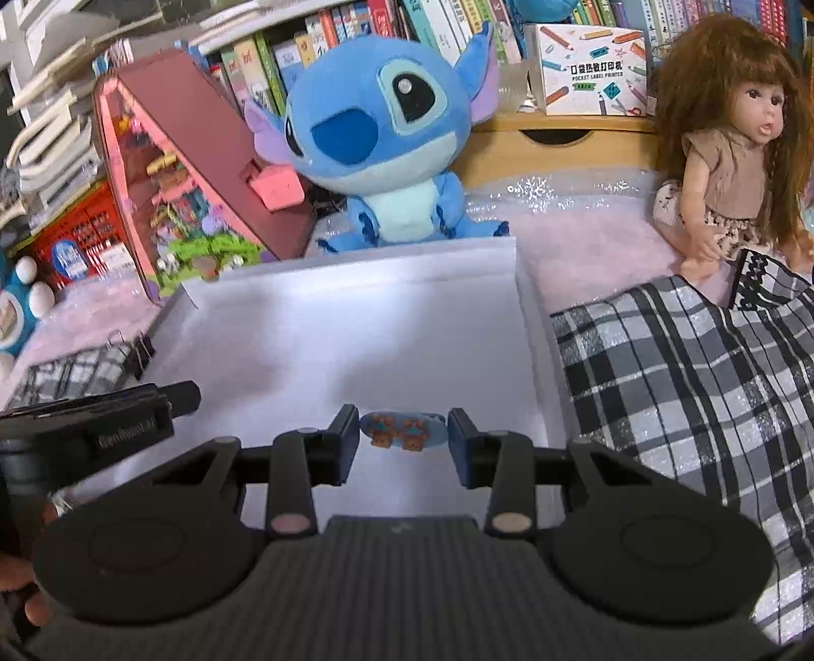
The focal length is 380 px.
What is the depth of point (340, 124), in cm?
21.9
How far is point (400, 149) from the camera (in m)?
0.232
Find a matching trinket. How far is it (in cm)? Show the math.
Pixel: (403, 432)
Edges: (402, 450), (404, 412)
Apparent size = √((404 - 402)² + (450 - 412)²) = 38 px
Real size ≈ 1.4 cm
Depth = focal length · real size / apparent size = 380 · 1.4 / 38 = 14.0 cm
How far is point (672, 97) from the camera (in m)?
0.219
